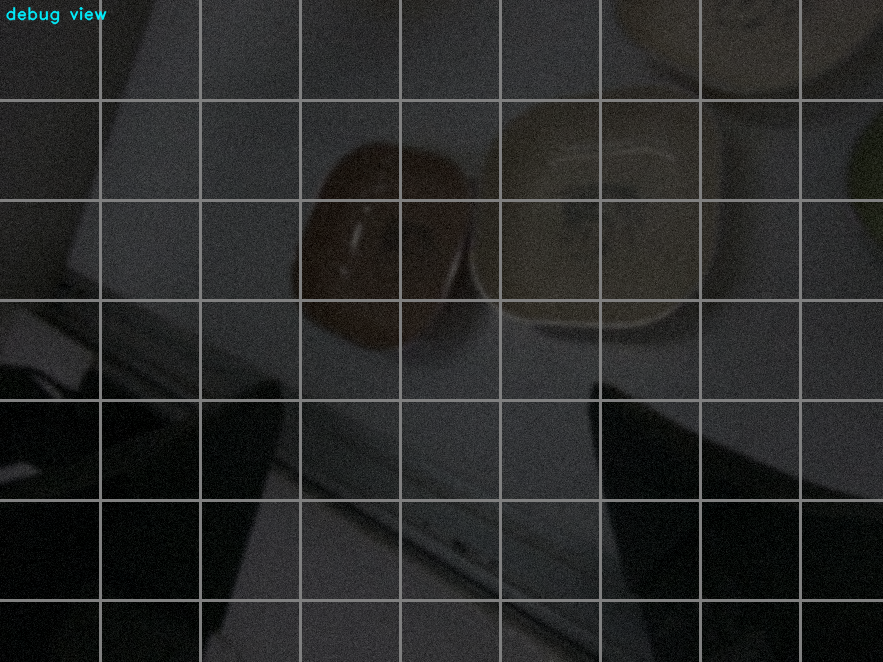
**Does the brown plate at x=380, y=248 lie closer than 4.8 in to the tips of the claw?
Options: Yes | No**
No

